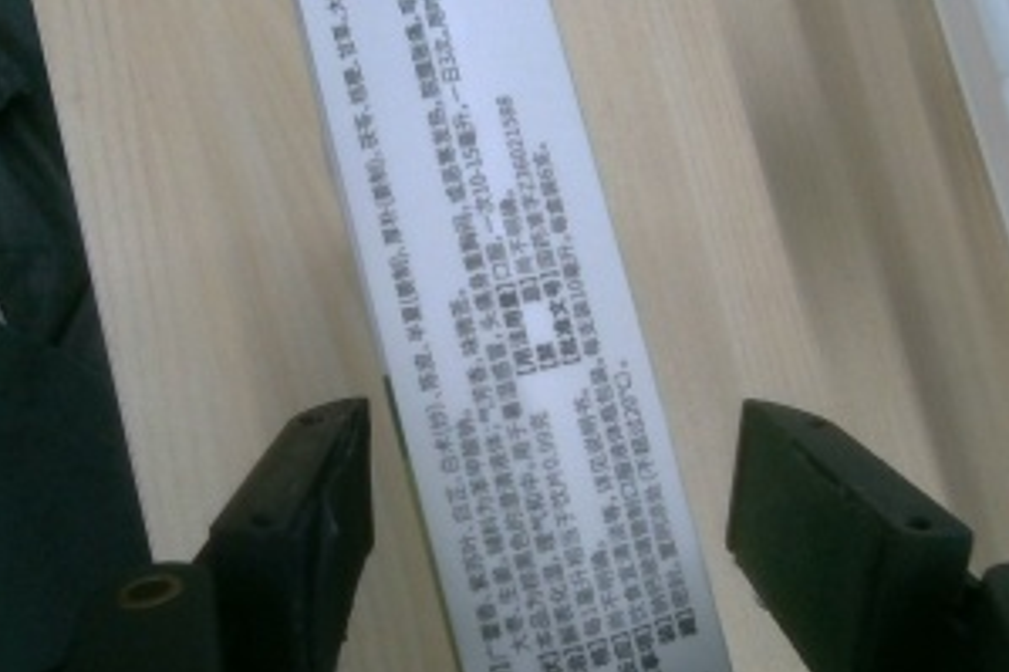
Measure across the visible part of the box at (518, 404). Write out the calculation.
Real size ≈ 2.7 cm
Edges: (403, 435), (651, 370)
Size in the image = √((651 − 403)² + (435 − 370)²) = 256 px
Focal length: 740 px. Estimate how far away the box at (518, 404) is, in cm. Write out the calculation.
Distance = focal length × real size ÷ size in the image = 740 × 2.7 ÷ 256 = 7.8 cm
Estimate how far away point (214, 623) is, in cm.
6.2
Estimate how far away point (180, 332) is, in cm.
16.4
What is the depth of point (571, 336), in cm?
7.6
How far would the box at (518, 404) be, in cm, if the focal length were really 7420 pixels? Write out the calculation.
Distance = focal length × real size ÷ size in the image = 7420 × 2.7 ÷ 256 = 78.3 cm
